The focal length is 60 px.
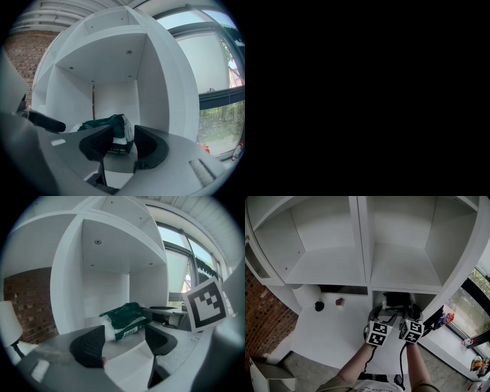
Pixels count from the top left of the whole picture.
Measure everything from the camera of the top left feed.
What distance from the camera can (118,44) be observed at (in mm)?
96

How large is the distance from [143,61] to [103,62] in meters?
0.11

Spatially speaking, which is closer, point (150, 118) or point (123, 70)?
point (150, 118)

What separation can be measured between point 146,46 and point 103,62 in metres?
0.12

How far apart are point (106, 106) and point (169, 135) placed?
313mm

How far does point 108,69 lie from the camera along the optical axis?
0.18 meters

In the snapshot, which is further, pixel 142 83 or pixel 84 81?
pixel 84 81

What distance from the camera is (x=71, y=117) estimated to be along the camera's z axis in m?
0.16

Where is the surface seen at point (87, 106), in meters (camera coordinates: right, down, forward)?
(-0.178, 0.048, 0.256)

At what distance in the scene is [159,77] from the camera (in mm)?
69

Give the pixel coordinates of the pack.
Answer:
(103, 124)

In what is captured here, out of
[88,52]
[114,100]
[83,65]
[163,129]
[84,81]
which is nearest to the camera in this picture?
[163,129]

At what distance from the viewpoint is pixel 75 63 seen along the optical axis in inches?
4.95

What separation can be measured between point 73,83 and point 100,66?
0.13m

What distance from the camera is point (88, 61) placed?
0.439ft

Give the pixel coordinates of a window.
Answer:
(214, 76)

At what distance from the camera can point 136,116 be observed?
0.30m

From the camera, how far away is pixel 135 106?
12.16 inches

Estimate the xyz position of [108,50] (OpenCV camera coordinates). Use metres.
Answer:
(-0.033, -0.107, 0.112)
